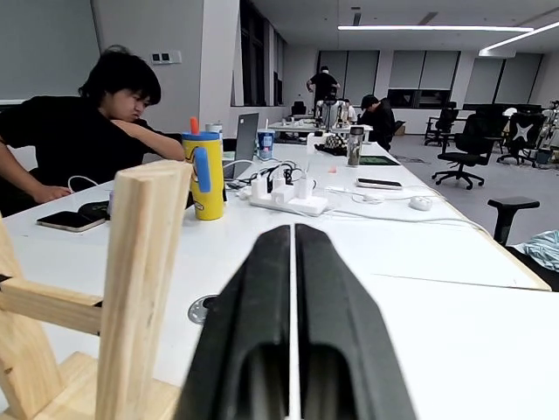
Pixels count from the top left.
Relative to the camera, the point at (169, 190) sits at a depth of 13.8 cm.
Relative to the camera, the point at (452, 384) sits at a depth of 28.1 cm.
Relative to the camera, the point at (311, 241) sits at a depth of 8.4 cm.
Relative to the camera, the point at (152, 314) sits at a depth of 16.9 cm.
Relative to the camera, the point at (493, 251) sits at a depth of 55.3 cm.
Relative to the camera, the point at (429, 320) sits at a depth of 36.6 cm.
